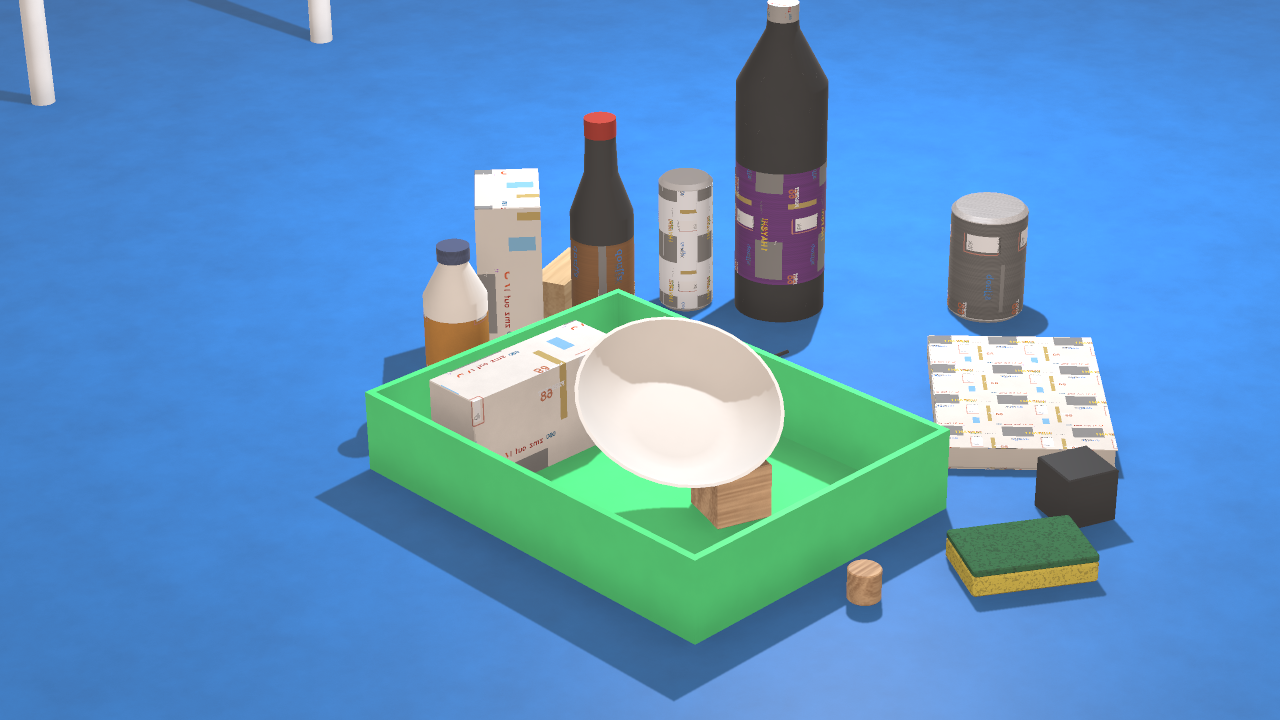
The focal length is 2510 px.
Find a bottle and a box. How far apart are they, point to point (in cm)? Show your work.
Bottle: at (780, 173), depth ~ 237.7 cm
Box: at (520, 398), depth ~ 212.9 cm
Gap in the image plane ~ 31.4 cm
Depth gap = 237.7 - 212.9 = 24.8 cm
Straight-line distance = sqrt(gap in the image plane**2 + depth gap**2) = sqrt(31.4**2 + 24.8**2) = 40.0 cm
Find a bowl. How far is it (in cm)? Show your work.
Pixel: (679, 402)
Opposite edges: (579, 368), (779, 435)
Span in the image = sqrt((779 - 579)**2 + (435 - 368)**2) = 211 px
Actual span ~ 17.5 cm
Distance from the camera = focal length * actual span / span in the image = 2510 * 17.5 / 211 = 208.2 cm
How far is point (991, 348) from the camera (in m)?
2.340
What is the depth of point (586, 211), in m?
2.322
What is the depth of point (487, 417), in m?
2.107
